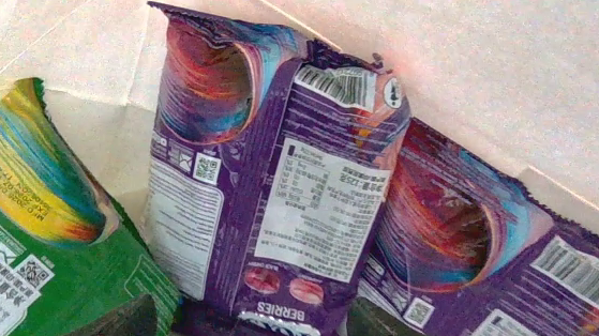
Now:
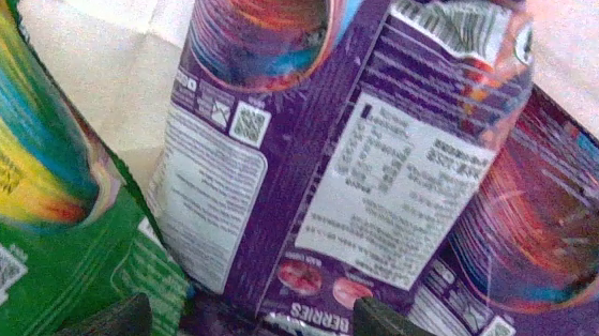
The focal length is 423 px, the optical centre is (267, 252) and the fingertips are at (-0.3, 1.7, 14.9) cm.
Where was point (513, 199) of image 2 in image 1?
[414, 204]
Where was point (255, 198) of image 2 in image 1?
[218, 222]
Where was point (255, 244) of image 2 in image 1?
[223, 258]
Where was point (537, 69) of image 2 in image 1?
[414, 106]
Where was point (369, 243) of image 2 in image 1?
[311, 248]
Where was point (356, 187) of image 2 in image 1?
[294, 207]
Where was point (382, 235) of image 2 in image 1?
[319, 242]
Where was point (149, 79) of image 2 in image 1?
[133, 139]
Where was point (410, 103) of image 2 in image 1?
[320, 142]
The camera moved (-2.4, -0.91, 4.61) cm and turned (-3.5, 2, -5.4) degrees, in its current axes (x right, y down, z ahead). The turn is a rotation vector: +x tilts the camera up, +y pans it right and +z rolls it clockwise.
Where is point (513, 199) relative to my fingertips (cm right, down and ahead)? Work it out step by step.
Match in image 1: (414, 204)
Lens distortion: small
Corrected for the turn = (414, 204) rotated by (3.5, -2, 5.4) degrees = (404, 192)
Shift in x = 404 - 513 = -109 px
Pixels from centre = 404 - 267 = 137 px
Depth = (focal length · move right - pixels from centre · move ahead) / shift = (423 · (-2.4) - 137 · 4.61) / (-109) = (-1015.2 - 631.57) / (-109) = -1646.77 / (-109) = 15.1 cm
Right of the camera = (x - centre x) · depth / focal length = (513 - 267) · 15.1 / 423 = 8.8 cm
Down from the camera = (y - centre y) · depth / focal length = (199 - 252) · 15.1 / 423 = -1.9 cm
From the fingertips = (right, down, depth) - fingertips = (8.8, -1.9, 15.1) - (-0.3, 1.7, 14.9) = (9.1, -3.6, 0.2) cm
Between the fingers? no
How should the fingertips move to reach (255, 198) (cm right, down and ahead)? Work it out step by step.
Match in image 1: (218, 222)
Lens distortion: small
Corrected for the turn = (218, 222) rotated by (3.5, -2, 5.4) degrees = (207, 190)
Shift in x = 207 - 255 = -48 px
Pixels from centre = 207 - 267 = -60 px
Depth = (focal length · move right - pixels from centre · move ahead) / shift = (423 · (-2.4) - (-60) · 4.61) / (-48) = (-1015.2 - (-276.6)) / (-48) = -738.6 / (-48) = 15.4 cm
Right of the camera = (x - centre x) · depth / focal length = (255 - 267) · 15.4 / 423 = -0.4 cm
Down from the camera = (y - centre y) · depth / focal length = (198 - 252) · 15.4 / 423 = -2.0 cm
From the fingertips = (right, down, depth) - fingertips = (-0.4, -2.0, 15.4) - (-0.3, 1.7, 14.9) = (-0.1, -3.7, 0.5) cm
Between the fingers? no
